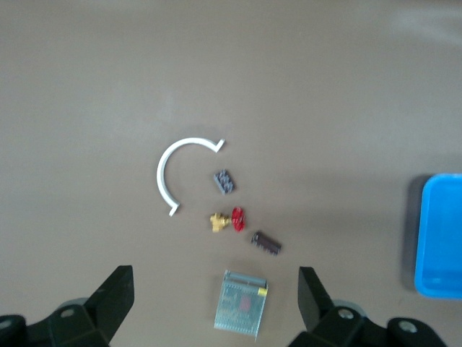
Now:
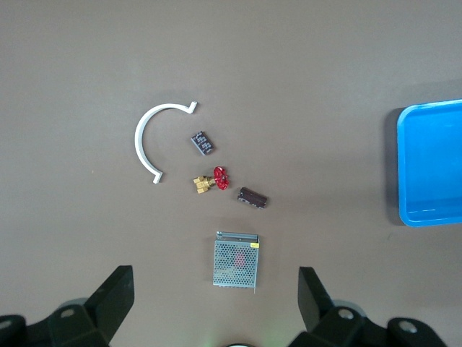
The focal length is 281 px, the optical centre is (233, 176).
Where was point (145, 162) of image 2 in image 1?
[164, 191]
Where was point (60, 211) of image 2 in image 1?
[71, 228]
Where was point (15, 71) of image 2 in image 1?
[51, 86]
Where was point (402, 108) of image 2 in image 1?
[429, 175]
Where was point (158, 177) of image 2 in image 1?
[174, 209]
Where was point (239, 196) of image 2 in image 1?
[253, 239]
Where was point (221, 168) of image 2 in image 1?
[240, 209]
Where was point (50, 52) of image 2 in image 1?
[88, 72]
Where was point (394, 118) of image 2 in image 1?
[420, 183]
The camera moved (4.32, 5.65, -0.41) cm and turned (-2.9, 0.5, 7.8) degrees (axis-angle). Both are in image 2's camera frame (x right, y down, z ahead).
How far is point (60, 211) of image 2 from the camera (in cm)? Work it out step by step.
Same point in image 1: (71, 228)
Lens distortion: small
With the camera's turn undone = (71, 228) rotated by (2.9, -0.5, -7.8) degrees = (77, 235)
Disparity in y = 235 - 211 = 24 px
Pixels from centre = 235 - 176 = 59 px
Depth = (focal length * move down - pixels from centre * move ahead) / disparity = (281 * 5.65 - 59 * (-0.41)) / 24 = (1587.65 - (-24.19)) / 24 = 1611.84 / 24 = 67.2 cm
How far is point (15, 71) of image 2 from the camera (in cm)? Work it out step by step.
Same point in image 1: (51, 86)
Lens distortion: small
With the camera's turn undone = (51, 86) rotated by (2.9, -0.5, -7.8) degrees = (33, 96)
Disparity in y = 96 - 71 = 25 px
Pixels from centre = 96 - 176 = -80 px
Depth = (focal length * move down - pixels from centre * move ahead) / disparity = (281 * 5.65 - (-80) * (-0.41)) / 25 = (1587.65 - 32.8) / 25 = 1554.85 / 25 = 62.2 cm
